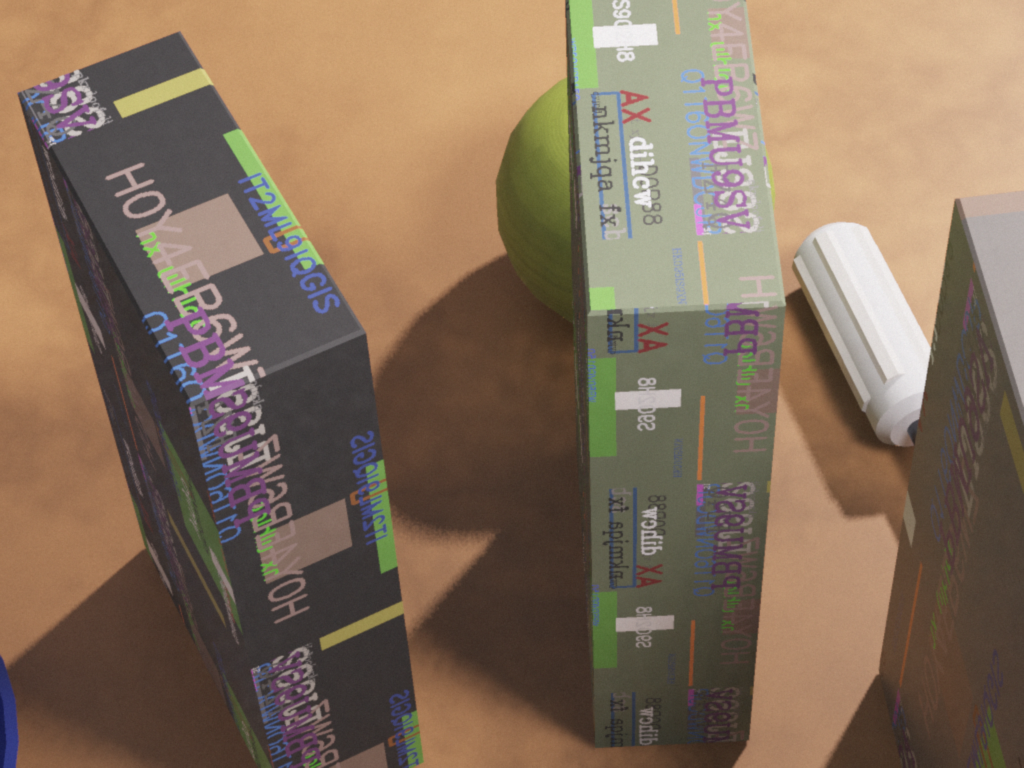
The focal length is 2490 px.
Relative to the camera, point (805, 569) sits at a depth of 0.665 meters.
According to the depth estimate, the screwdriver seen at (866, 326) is 0.682 meters from the camera.
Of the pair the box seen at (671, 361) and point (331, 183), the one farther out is point (331, 183).
